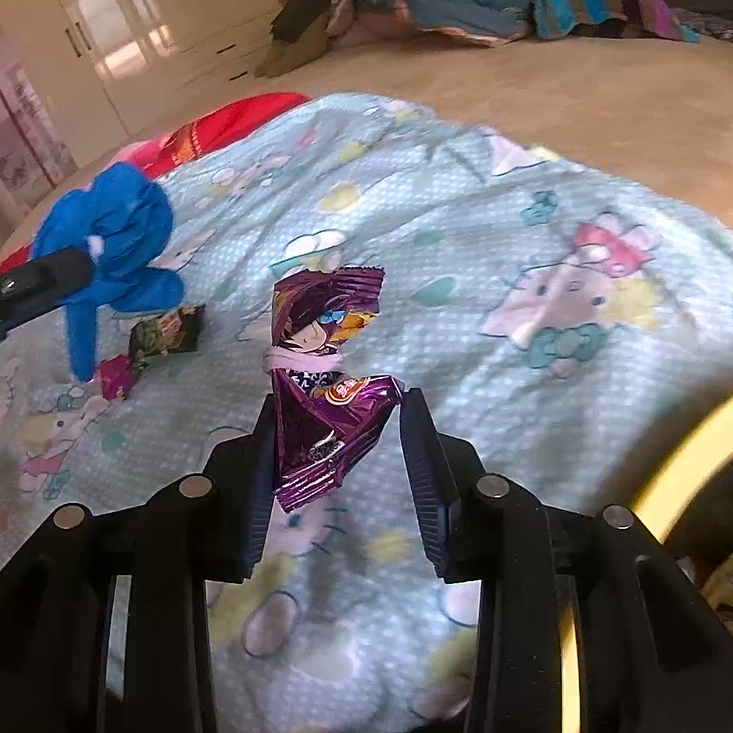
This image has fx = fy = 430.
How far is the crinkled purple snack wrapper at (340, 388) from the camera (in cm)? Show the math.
True size ≈ 3.5 cm
Opposite edges: (274, 391), (401, 386)
Apparent size = √((401 - 274)² + (391 - 386)²) = 127 px
Distance = focal length · true size / apparent size = 430 · 3.5 / 127 = 11.9 cm
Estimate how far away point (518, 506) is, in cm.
7.0
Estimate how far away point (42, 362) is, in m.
0.32
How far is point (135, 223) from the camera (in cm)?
14.8
